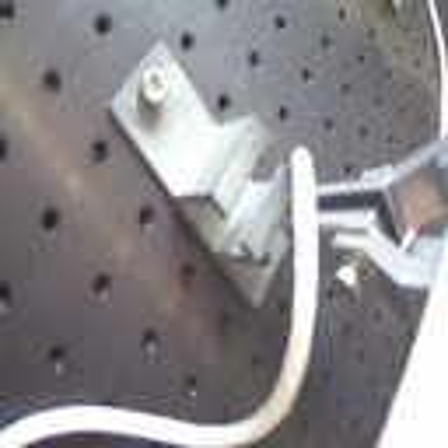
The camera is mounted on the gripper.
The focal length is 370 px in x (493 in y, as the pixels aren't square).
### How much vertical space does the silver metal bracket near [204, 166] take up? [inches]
1.1 in.

